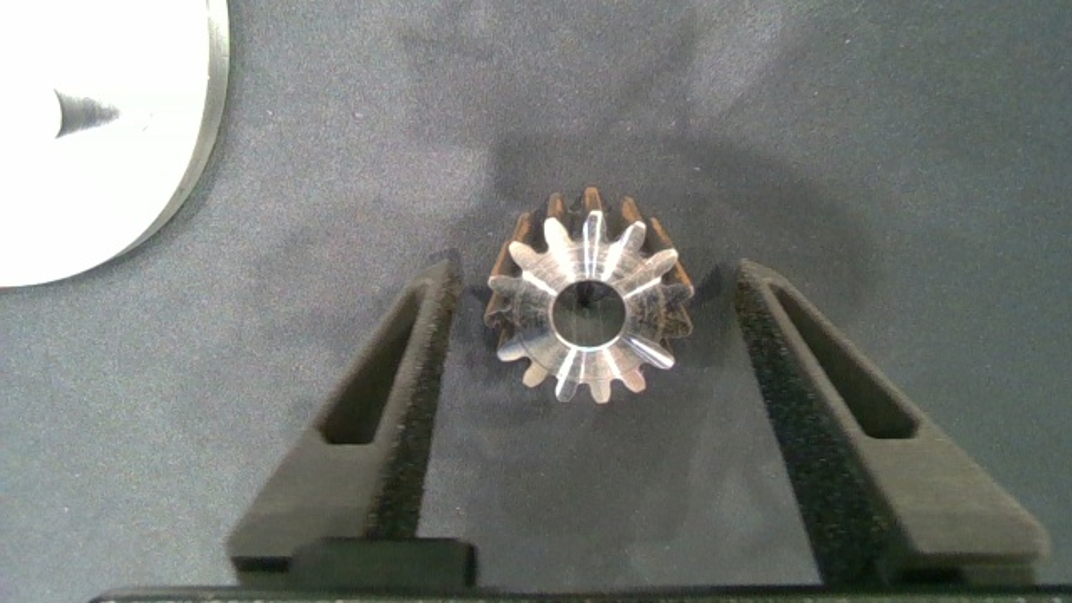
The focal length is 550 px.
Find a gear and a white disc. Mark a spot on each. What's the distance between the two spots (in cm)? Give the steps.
Gear: pixel (587, 307), depth ≈ 11.3 cm
White disc: pixel (113, 92), depth ≈ 11.2 cm
Offset in the image plane ≈ 10.8 cm
Depth offset = 11.3 - 11.2 = 0.1 cm
Straight-line distance = sqrt(offset in the image plane^2 + depth offset^2) = sqrt(10.8^2 + 0.1^2) = 10.8 cm
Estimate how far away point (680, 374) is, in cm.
14.4
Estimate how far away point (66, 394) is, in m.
0.156
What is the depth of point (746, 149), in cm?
12.2
